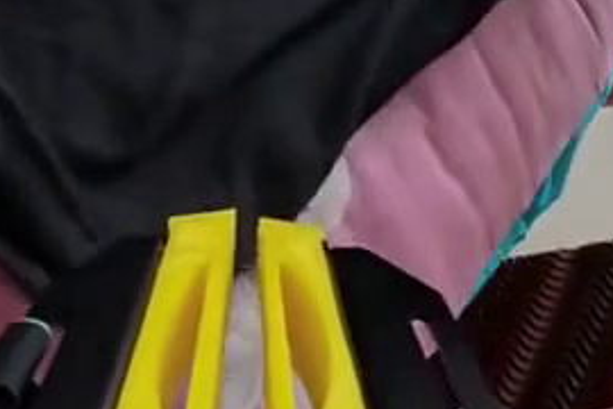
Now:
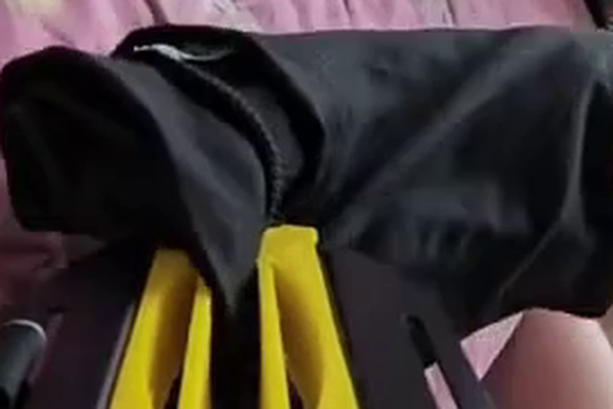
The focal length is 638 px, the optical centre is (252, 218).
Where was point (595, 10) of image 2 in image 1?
out of view
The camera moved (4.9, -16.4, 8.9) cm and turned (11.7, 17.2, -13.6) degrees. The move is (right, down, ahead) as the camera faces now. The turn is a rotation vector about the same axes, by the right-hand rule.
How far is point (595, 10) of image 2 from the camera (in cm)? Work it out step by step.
In image 1: out of view, so can't triangulate
Depth ≈ 88.5 cm
